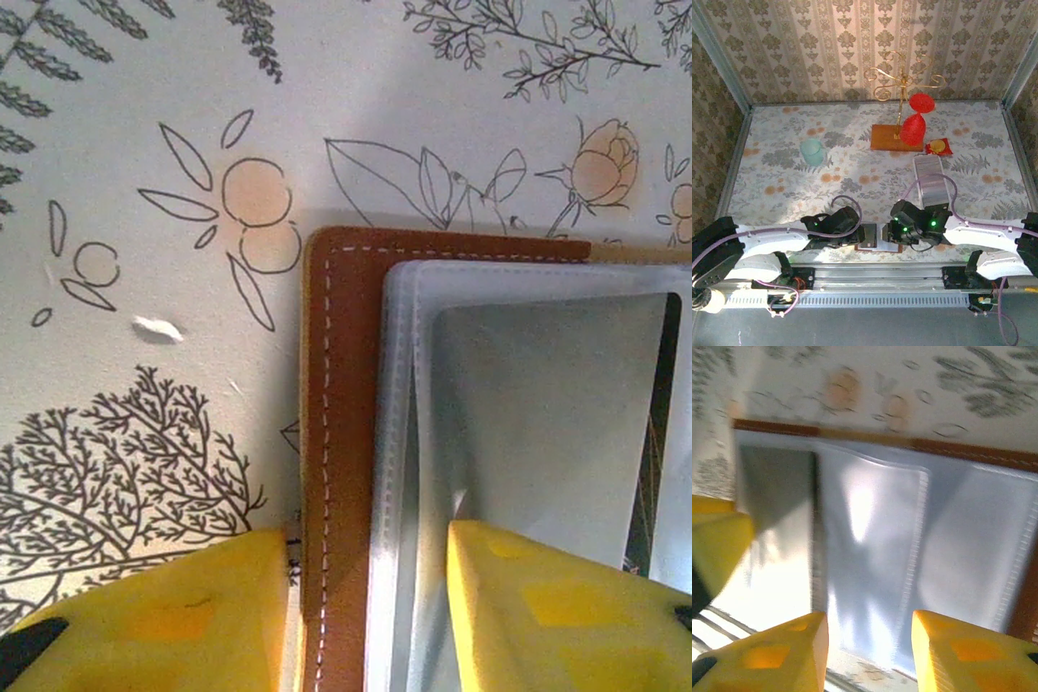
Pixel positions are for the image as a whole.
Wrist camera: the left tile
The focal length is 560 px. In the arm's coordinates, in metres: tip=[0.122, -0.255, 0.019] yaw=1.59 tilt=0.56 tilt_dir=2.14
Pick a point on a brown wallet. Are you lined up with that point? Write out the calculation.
Brown wallet: pixel (340, 432)
Going straight down, the gripper lands at: (366, 551)
Error right in the picture ≈ -0.004 m
Error up in the picture ≈ 0.021 m
Picture right, in the arm's axes = (cos(yaw), sin(yaw)) = (cos(1.59), sin(1.59)) = (-0.019, 1.000)
Picture up, in the arm's axes = (-sin(yaw), cos(yaw)) = (-1.000, -0.019)
Move = error right · picture right + error up · picture up = -0.004 · (-0.019, 1.000) + 0.021 · (-1.000, -0.019) = (-0.021, -0.004) m
Goal = tip + move = (0.122, -0.255) + (-0.021, -0.004) = (0.101, -0.259) m
Distance to move = √((-0.021)² + (-0.004)²) = 0.021 m
Lined up (within 0.02 m)? 0.021 ≥ 0.02, so no
